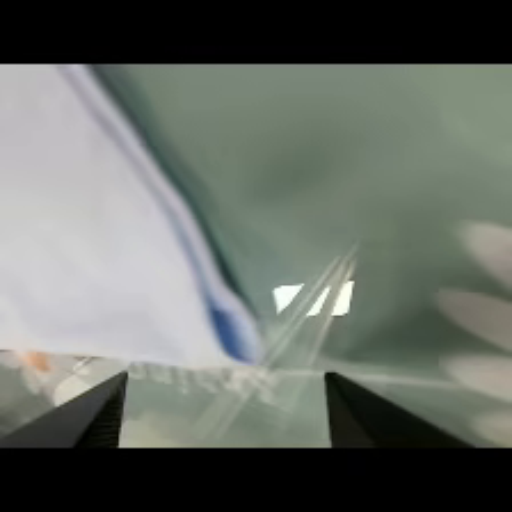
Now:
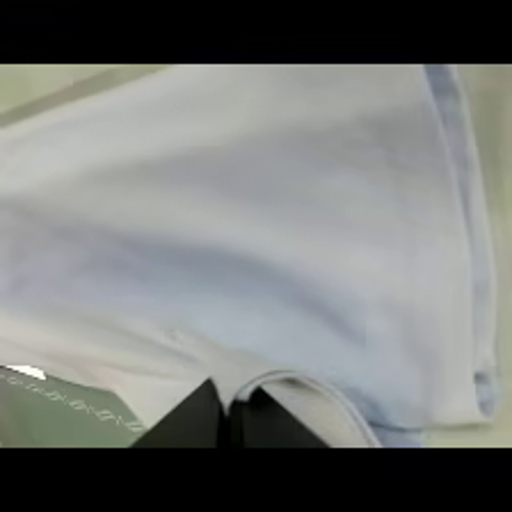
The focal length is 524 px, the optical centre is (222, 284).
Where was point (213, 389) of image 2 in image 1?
on the gripper
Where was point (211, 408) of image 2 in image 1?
on the gripper
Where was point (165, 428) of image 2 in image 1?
on the gripper
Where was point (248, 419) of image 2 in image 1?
on the gripper
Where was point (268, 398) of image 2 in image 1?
on the gripper
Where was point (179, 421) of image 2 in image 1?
on the gripper
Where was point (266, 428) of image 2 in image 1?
on the gripper
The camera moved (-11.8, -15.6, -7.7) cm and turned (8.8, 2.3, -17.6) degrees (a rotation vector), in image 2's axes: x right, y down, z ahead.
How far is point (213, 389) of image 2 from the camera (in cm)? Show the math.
Same point in image 1: it moves with the camera, so can't triangulate
Depth ≈ 17.6 cm
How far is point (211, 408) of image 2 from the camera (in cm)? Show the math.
Same point in image 1: it moves with the camera, so can't triangulate
Depth ≈ 15.7 cm
